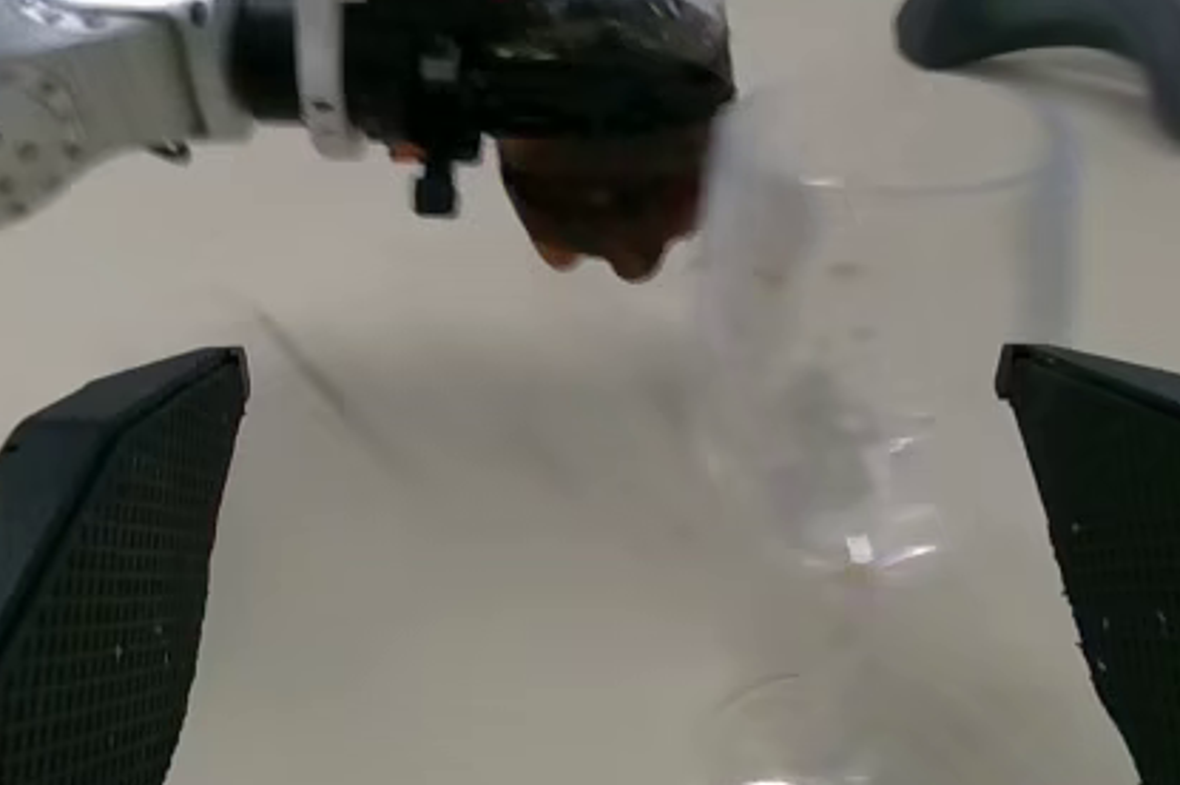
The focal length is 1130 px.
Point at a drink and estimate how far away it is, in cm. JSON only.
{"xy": [612, 149], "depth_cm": 30.9}
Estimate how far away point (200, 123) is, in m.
0.335
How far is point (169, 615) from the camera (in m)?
0.080
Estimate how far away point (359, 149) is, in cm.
33.7
